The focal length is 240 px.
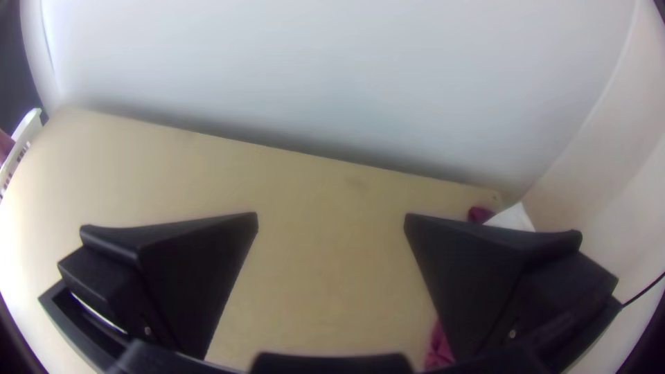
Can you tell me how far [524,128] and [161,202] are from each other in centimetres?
71.3

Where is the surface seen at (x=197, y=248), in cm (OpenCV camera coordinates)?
(-4.1, 2.7, 6.0)

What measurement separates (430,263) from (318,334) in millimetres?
206

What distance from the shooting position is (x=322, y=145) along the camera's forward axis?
50.6cm

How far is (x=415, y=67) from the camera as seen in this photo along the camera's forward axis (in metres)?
0.359

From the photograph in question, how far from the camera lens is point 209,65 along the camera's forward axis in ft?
1.245

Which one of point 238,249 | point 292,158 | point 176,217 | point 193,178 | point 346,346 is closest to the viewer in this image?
point 238,249

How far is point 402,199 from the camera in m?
0.357

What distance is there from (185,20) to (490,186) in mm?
833

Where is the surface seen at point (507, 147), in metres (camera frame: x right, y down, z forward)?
(0.421, -0.028, 0.462)

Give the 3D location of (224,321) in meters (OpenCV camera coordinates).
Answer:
(-0.119, 0.178, 0.196)

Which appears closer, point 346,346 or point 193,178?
point 346,346

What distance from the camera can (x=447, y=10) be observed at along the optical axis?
10.93 inches

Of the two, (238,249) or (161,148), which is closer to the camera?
(238,249)

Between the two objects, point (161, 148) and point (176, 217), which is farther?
point (161, 148)

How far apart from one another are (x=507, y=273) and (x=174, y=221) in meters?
0.339

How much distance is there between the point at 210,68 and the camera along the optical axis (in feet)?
1.264

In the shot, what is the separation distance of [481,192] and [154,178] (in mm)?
579

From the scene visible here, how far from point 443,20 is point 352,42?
0.151 meters

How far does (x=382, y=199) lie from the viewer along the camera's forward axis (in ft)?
1.149

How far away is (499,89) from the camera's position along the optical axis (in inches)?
14.21

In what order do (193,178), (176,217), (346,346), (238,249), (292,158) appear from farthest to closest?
1. (292,158)
2. (193,178)
3. (176,217)
4. (346,346)
5. (238,249)

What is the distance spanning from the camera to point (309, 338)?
8.06 inches
